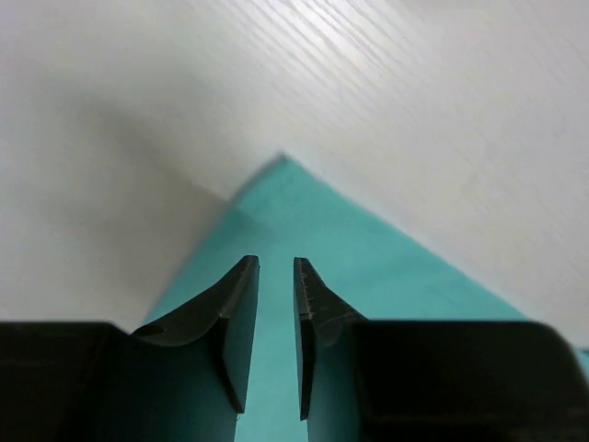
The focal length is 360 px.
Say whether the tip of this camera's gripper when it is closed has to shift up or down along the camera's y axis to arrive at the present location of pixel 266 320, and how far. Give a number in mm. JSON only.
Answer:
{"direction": "down", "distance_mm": 47}

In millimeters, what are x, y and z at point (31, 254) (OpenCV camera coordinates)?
(-132, 16, 185)

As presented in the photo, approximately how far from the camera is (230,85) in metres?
0.167

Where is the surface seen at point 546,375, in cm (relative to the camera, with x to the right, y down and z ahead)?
(2.3, 1.3, 3.2)

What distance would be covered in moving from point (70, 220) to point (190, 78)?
0.307 ft

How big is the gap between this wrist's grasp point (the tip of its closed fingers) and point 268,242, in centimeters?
6.2

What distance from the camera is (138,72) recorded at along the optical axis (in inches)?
6.18

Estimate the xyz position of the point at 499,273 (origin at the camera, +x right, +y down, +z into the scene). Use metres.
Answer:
(0.155, 0.036, 0.263)

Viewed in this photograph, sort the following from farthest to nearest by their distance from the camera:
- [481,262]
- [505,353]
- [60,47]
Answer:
[481,262]
[60,47]
[505,353]

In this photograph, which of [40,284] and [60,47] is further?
[40,284]

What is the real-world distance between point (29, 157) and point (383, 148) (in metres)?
0.175

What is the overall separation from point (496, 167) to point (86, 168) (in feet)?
0.752

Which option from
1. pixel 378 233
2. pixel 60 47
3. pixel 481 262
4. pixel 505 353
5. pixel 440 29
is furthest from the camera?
pixel 481 262

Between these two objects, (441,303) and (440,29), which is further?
(441,303)

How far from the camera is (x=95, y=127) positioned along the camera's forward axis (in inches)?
6.45

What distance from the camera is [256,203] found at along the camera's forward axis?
0.649ft

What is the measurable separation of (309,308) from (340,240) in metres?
0.134

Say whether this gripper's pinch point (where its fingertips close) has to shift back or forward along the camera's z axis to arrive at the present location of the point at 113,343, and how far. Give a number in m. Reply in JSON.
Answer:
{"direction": "back", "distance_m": 0.115}

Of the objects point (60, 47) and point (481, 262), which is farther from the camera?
point (481, 262)

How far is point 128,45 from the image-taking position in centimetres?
15.2

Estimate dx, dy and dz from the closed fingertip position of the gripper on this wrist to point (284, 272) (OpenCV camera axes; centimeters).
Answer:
(0.4, 1.2, 7.3)

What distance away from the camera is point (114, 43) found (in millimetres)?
151

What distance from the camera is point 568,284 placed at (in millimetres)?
285

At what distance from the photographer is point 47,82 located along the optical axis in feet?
0.498

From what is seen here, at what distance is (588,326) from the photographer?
31.6 cm

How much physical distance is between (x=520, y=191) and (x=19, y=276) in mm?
300

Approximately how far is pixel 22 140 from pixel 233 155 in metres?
0.094
